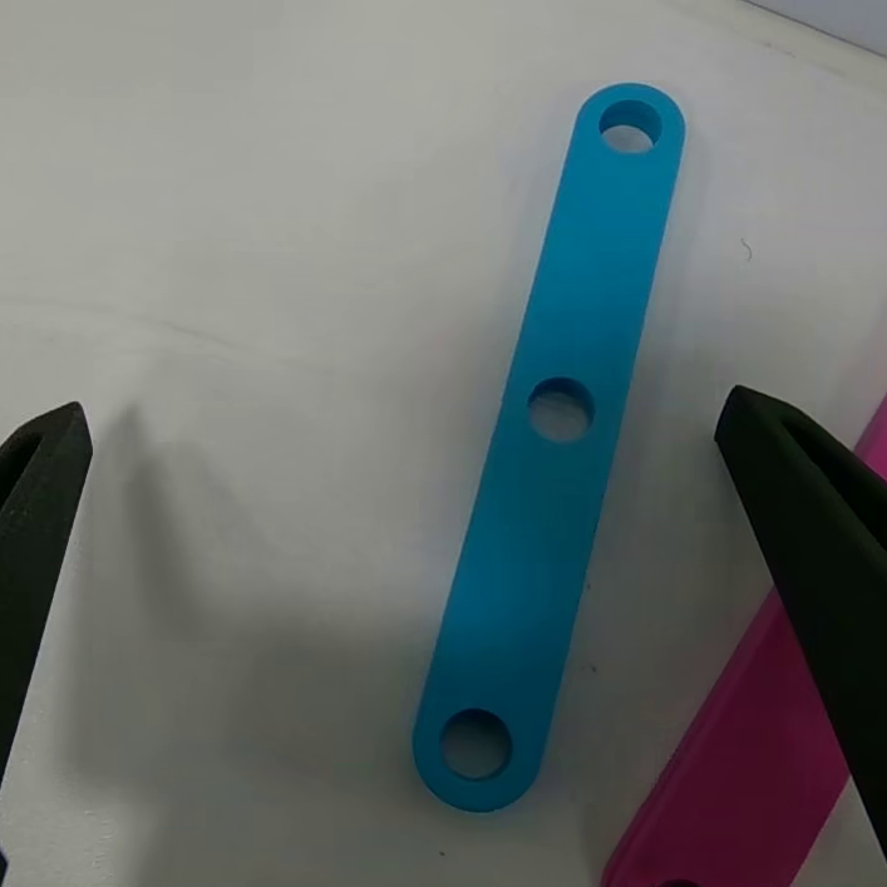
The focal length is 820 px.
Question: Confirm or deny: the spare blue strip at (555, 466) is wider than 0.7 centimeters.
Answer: Yes

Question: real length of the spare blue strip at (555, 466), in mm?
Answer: 118 millimeters

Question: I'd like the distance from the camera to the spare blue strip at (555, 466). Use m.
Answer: 0.121 meters

